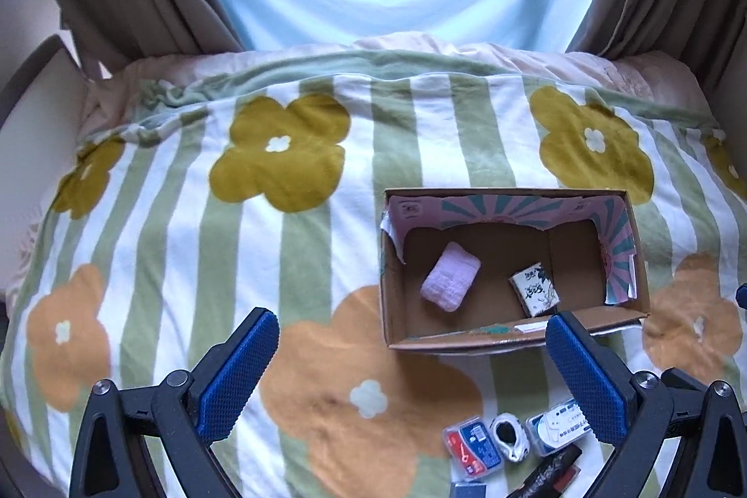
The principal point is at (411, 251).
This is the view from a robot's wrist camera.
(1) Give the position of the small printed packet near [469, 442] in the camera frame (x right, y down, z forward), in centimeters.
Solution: (6.6, 25.8, 30.6)
